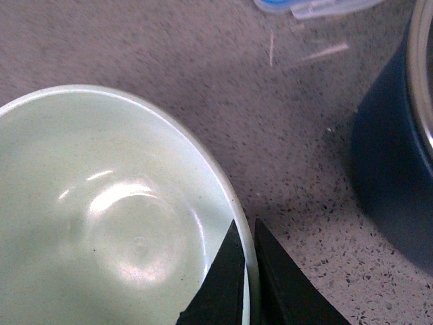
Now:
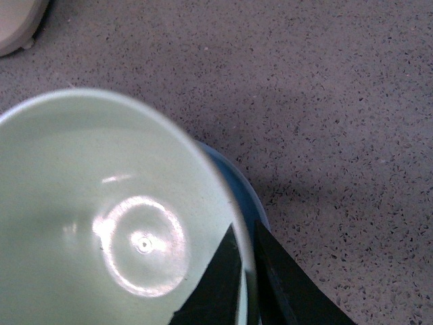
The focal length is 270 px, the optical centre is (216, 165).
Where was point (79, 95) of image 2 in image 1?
moved
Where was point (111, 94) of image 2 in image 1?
moved
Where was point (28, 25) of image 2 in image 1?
out of view
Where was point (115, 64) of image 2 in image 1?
out of view
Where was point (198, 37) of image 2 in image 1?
out of view
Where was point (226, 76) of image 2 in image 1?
out of view
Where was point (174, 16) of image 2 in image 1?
out of view
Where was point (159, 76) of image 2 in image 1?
out of view
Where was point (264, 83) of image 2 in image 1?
out of view
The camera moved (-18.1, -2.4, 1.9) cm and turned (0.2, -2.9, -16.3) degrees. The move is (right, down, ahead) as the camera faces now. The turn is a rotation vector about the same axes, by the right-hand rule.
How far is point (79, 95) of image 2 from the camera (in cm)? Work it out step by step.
Match in image 1: it moved, so can't triangulate
Depth ≈ 8.8 cm
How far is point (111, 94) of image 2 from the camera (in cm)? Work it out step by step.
Match in image 1: it moved, so can't triangulate
Depth ≈ 8.7 cm
